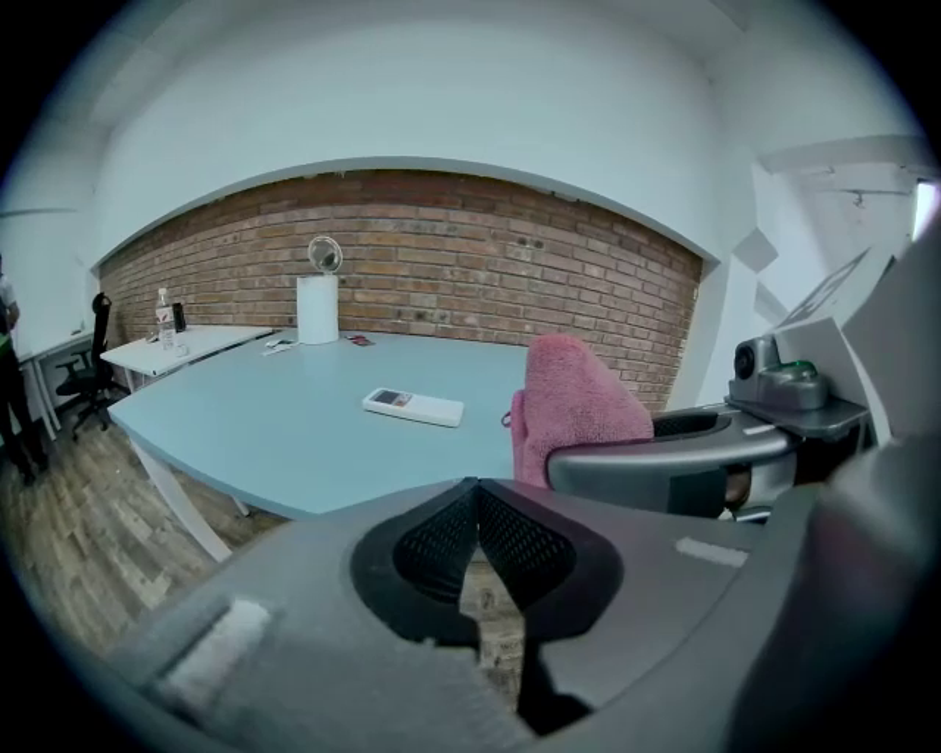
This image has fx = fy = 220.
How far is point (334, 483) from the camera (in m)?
0.190
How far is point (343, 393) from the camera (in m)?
0.366
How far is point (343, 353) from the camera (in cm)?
57.2
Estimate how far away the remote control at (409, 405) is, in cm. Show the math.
Real size ≈ 15.9 cm
Edge pixels: (364, 398), (463, 415)
Size in pixels = √((463 − 364)² + (415 − 398)²) = 100 px
Distance = focal length × real size / size in pixels = 220 × 15.9 / 100 = 35.0 cm
